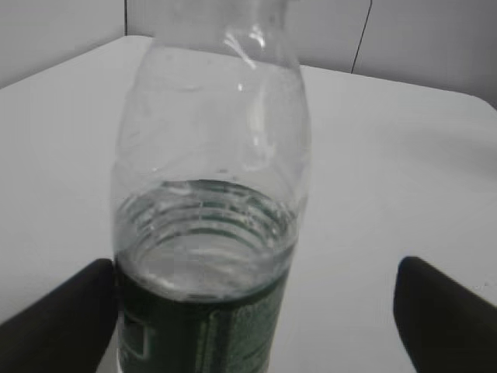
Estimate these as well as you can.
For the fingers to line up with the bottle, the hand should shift 3.5 cm to the left.
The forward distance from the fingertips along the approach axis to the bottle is 20.5 cm.
